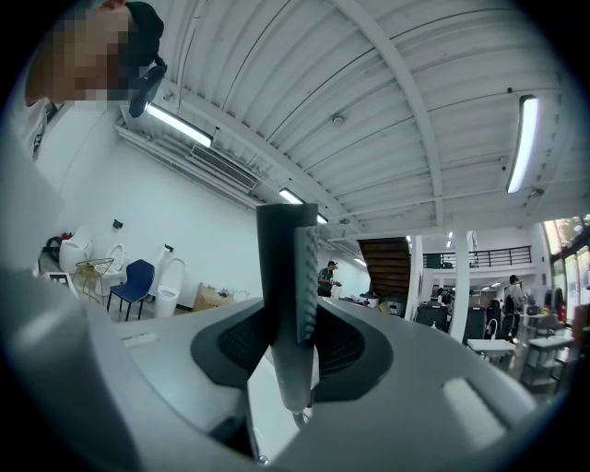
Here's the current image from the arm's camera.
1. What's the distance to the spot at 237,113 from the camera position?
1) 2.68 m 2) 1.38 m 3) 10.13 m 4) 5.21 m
2
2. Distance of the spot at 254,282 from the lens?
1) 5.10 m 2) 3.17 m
2
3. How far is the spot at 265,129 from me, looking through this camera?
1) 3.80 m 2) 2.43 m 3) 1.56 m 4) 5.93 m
3
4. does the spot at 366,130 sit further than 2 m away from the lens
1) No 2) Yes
1
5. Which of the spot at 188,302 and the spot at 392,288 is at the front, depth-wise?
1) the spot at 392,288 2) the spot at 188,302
2
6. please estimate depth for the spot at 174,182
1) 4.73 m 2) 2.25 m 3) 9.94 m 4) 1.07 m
2
